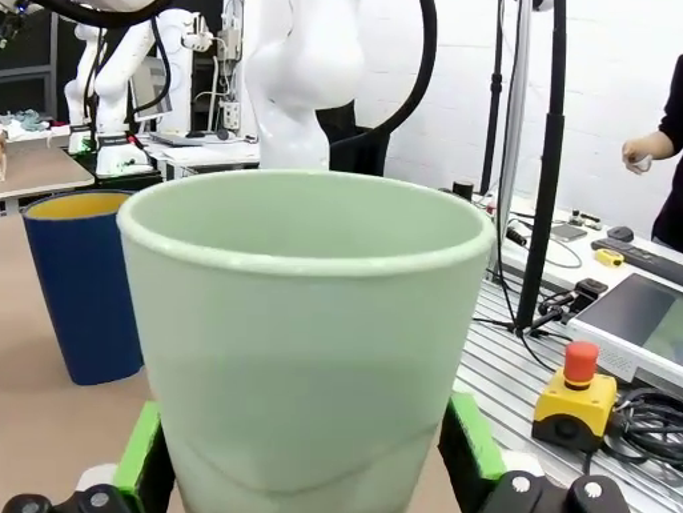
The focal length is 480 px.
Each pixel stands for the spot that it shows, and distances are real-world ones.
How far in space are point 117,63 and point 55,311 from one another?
1541mm

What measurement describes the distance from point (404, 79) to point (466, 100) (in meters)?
0.56

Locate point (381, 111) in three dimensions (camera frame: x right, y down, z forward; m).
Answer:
(0.298, -1.053, 3.397)

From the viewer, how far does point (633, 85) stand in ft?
6.73

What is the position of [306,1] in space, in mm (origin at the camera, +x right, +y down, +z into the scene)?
(-46, -375, 643)

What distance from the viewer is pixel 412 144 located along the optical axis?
321.3 cm

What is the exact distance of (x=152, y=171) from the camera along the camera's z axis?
5.503 ft

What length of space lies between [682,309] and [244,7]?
182.13 inches

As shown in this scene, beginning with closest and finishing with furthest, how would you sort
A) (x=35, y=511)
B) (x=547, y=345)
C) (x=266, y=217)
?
(x=35, y=511), (x=266, y=217), (x=547, y=345)

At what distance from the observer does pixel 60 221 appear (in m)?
0.24

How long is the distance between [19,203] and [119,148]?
0.42 meters

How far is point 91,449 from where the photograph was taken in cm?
22.9

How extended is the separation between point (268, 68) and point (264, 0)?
4.16 metres

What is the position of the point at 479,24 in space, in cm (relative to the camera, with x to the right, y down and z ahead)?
(85.7, -141.0, 263.3)

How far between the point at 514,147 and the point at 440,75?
2.37 m

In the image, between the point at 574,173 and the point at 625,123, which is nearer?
the point at 625,123

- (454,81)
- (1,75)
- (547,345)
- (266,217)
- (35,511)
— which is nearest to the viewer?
(35,511)

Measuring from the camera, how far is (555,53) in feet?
1.60

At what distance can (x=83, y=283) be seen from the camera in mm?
256

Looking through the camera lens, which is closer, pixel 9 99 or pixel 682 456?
pixel 682 456

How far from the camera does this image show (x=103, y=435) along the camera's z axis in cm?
24.3

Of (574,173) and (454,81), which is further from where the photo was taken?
(454,81)

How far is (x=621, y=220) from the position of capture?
87.76 inches
